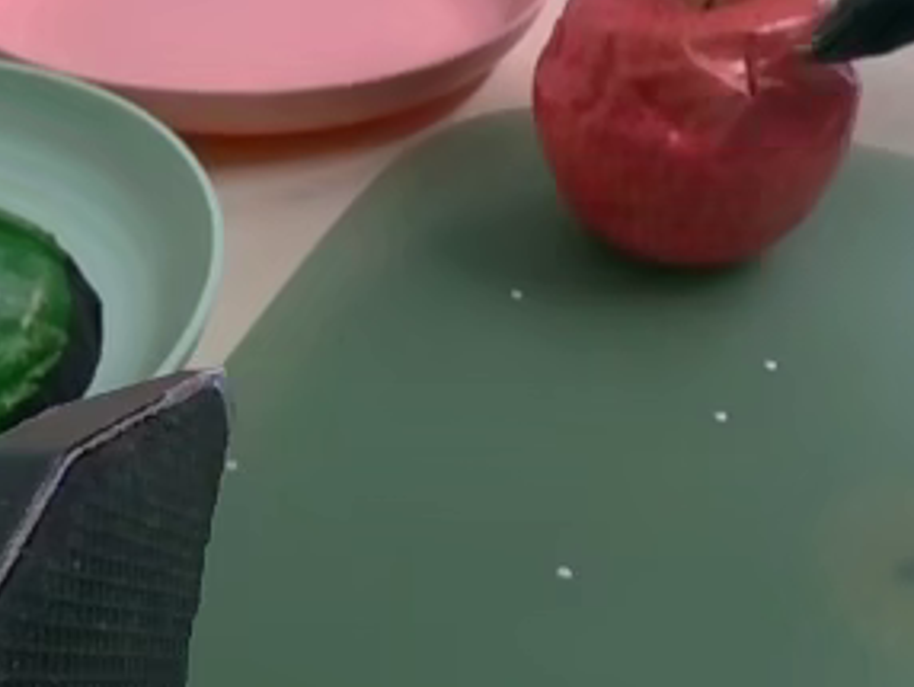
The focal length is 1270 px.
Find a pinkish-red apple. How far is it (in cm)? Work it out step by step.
Pixel: (695, 132)
Endpoints: (535, 105), (858, 105)
Size in the image = 858 - 535 = 323 px
Physical size ≈ 7.3 cm
Depth = focal length * physical size / size in the image = 1270 * 7.3 / 323 = 28.7 cm
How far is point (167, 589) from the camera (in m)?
0.086
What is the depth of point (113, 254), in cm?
29.9
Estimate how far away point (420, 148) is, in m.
0.353
